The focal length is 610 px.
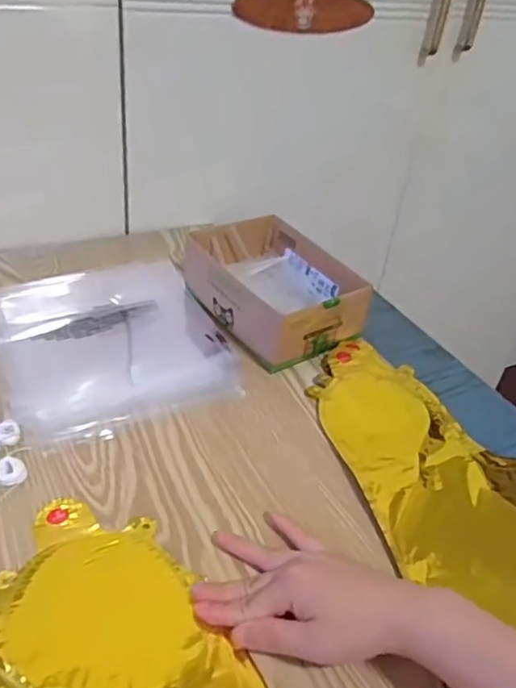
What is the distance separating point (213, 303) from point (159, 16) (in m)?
0.336

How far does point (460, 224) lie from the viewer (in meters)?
1.405

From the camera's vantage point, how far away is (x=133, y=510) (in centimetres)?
46.2

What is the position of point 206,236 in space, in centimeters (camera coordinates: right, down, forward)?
(-5.8, -12.0, 68.0)

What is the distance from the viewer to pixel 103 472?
1.612 feet

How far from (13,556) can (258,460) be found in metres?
0.200

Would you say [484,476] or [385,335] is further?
[385,335]

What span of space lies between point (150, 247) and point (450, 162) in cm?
84.7

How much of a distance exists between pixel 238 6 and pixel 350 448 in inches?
20.98

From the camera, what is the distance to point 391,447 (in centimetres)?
53.1

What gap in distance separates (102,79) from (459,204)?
0.940 metres

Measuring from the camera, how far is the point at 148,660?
0.377m

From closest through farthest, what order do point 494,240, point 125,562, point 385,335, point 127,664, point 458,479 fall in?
point 127,664 → point 125,562 → point 458,479 → point 385,335 → point 494,240

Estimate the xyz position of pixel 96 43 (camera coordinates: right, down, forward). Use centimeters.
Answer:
(-18.3, -34.0, 68.7)

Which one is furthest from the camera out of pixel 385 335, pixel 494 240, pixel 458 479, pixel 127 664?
pixel 494 240

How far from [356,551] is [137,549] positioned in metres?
0.160

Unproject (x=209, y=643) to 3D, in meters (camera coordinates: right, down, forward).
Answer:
(-0.031, 0.190, 0.388)

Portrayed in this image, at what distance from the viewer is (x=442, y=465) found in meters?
0.518

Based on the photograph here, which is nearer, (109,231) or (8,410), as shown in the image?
(8,410)

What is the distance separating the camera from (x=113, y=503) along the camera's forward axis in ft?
1.528

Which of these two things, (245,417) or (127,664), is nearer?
(127,664)

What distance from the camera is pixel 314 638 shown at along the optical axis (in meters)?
0.362

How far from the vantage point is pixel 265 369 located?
609 mm
